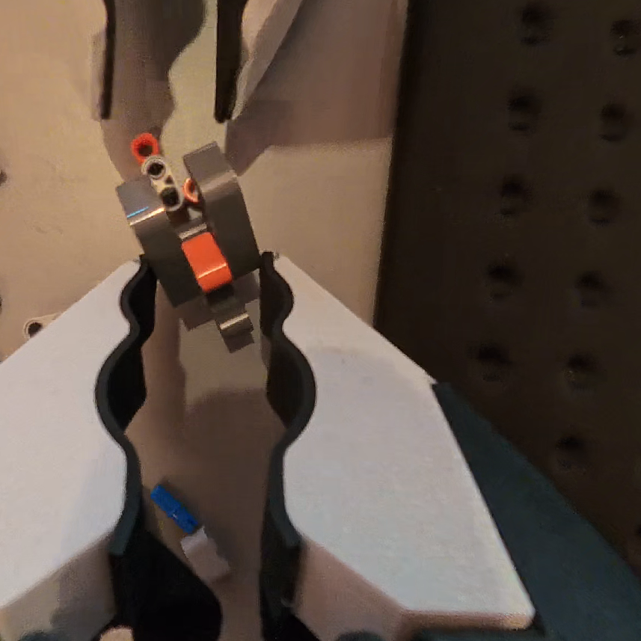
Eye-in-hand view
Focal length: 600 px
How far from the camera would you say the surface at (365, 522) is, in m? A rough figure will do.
~0.07 m
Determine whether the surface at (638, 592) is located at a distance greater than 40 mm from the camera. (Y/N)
Y
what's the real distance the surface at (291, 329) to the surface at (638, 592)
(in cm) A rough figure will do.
~6 cm
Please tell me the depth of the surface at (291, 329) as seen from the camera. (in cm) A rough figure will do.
~11 cm
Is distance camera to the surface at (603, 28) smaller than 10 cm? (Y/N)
N
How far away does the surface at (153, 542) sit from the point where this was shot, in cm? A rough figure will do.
~17 cm
